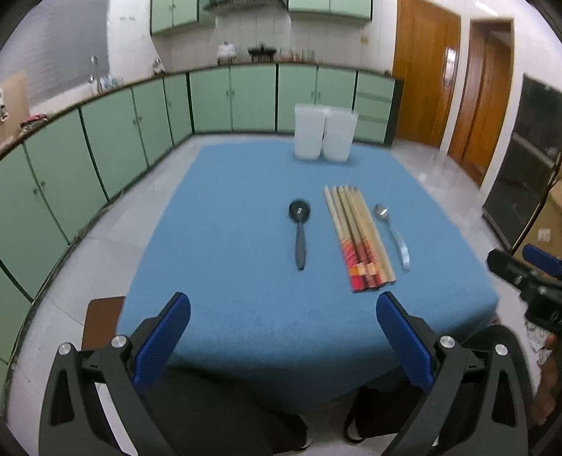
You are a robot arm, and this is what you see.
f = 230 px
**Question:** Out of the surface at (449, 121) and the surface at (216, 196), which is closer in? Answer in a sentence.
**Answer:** The surface at (216, 196) is closer.

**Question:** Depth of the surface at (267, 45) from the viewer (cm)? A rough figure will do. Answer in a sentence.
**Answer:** I'd say 193 cm.

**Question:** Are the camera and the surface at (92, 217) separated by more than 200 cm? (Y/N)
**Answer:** N.

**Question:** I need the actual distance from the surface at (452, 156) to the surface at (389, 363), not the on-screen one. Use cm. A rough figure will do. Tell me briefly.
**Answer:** 317 cm

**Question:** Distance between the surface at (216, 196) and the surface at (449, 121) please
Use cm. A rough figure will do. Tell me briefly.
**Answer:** ~310 cm

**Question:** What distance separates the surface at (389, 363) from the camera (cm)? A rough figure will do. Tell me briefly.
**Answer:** Roughly 21 cm from the viewpoint.

